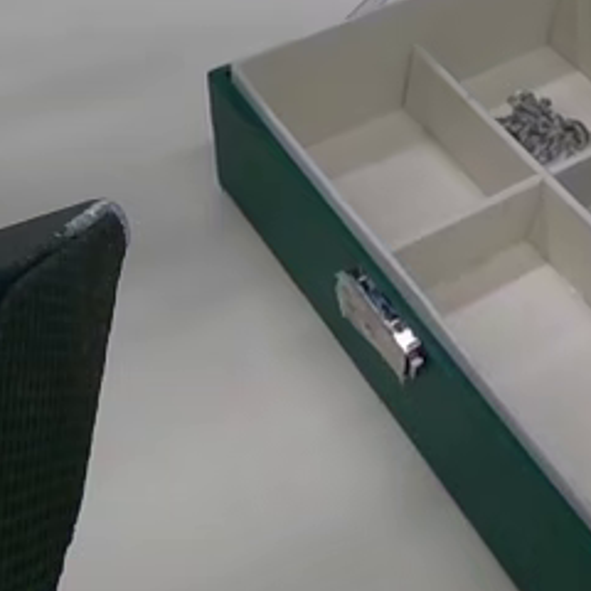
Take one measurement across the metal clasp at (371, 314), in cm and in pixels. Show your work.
Actual size: about 3.7 cm
Opposite edges: (338, 277), (420, 369)
Apparent size = sqrt((420 - 338)^2 + (369 - 277)^2) = 123 px
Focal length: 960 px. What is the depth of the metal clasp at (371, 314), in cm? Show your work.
Distance from the camera = focal length * actual size / apparent size = 960 * 3.7 / 123 = 28.9 cm
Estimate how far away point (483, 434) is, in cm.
25.1
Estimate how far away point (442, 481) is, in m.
0.290
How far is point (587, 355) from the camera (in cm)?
32.0
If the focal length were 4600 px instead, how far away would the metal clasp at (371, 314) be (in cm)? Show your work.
Distance from the camera = focal length * actual size / apparent size = 4600 * 3.7 / 123 = 138.4 cm
